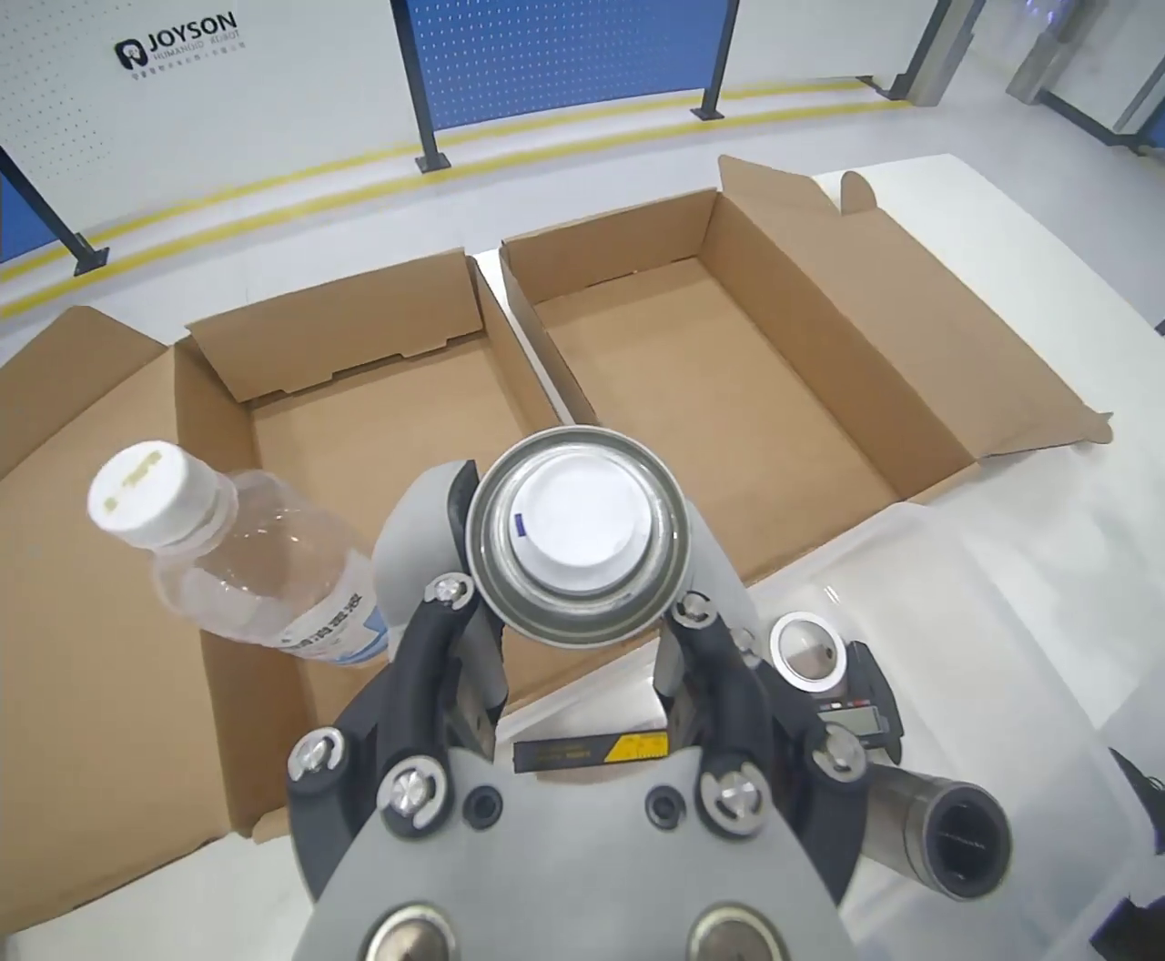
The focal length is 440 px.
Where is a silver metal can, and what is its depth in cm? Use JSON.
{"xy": [576, 531], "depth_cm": 9.4}
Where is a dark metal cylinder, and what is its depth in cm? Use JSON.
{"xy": [940, 832], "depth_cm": 19.4}
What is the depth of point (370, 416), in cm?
34.2
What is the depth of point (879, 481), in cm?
33.5
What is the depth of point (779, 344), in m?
0.39
